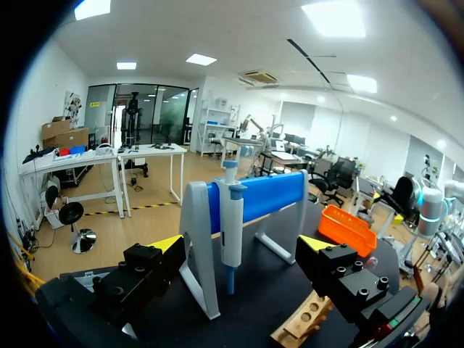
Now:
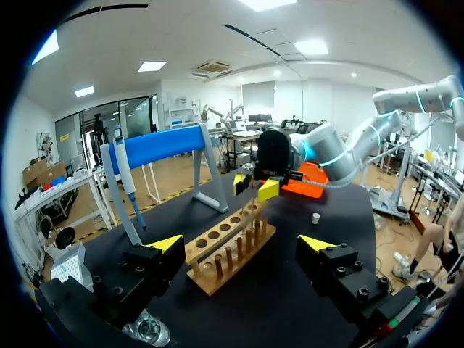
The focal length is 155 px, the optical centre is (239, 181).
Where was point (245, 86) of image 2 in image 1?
[285, 103]
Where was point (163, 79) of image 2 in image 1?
[208, 76]
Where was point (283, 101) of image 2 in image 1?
[320, 128]
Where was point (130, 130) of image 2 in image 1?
[163, 116]
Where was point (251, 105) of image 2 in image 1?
[288, 124]
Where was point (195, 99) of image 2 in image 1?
[235, 104]
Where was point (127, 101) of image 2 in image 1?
[166, 87]
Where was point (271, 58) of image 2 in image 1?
[320, 83]
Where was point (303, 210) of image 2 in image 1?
hidden
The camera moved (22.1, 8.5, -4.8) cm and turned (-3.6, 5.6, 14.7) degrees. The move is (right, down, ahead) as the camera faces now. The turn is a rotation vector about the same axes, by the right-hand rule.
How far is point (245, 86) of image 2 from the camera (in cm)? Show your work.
Match in image 1: (285, 103)
Lens distortion: too large to triangulate
Depth by eye ≈ 560.4 cm
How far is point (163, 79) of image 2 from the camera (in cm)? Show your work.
Match in image 1: (208, 76)
Lens distortion: too large to triangulate
Depth by eye ≈ 357.8 cm
